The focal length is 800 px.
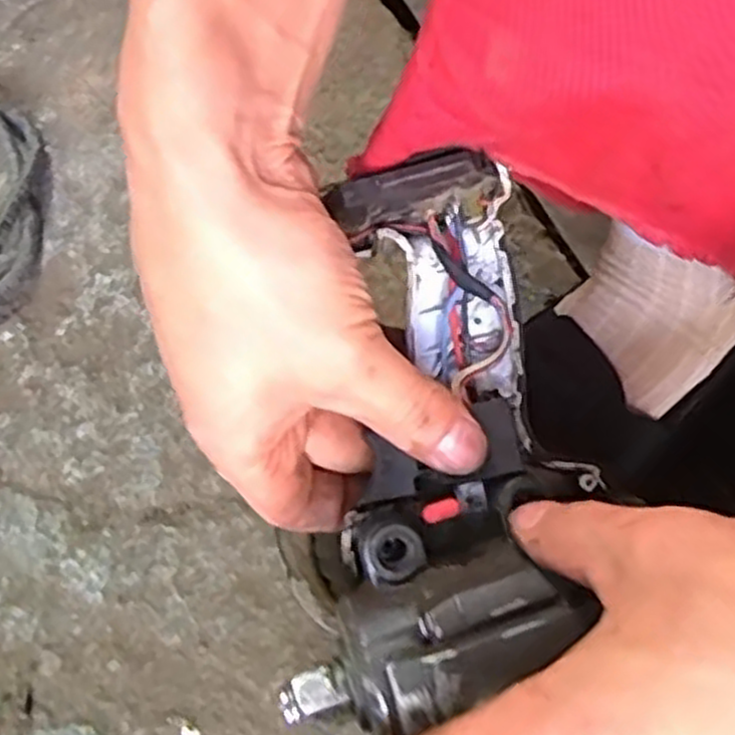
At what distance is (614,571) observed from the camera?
208 millimetres

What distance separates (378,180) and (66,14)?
0.461m

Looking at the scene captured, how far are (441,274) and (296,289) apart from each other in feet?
0.308

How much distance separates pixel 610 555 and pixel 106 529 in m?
0.227

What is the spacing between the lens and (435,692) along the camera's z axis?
23.4 cm

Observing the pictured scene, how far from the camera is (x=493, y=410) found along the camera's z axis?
0.282 metres

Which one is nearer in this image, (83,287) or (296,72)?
(296,72)

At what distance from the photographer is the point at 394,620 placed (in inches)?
9.83

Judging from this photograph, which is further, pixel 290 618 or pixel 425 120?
pixel 290 618

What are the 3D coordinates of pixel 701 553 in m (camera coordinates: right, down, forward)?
(0.078, 0.044, 0.188)

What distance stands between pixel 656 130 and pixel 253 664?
0.243 m

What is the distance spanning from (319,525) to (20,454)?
0.161 meters

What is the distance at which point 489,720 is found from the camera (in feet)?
0.663

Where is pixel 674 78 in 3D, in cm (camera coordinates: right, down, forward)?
(8.6, -8.1, 22.3)

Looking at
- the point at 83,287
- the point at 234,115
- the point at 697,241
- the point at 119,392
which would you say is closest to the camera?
the point at 234,115

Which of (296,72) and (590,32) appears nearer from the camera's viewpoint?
(590,32)

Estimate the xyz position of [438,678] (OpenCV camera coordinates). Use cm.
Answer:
(2.1, 9.0, 23.5)

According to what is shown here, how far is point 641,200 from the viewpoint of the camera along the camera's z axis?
272 mm

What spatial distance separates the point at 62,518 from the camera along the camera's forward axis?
1.157ft

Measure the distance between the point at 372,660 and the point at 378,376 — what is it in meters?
0.085

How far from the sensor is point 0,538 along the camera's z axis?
344mm

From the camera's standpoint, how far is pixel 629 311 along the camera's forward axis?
31.5 cm

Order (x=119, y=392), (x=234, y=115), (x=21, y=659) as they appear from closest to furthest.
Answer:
(x=234, y=115)
(x=21, y=659)
(x=119, y=392)
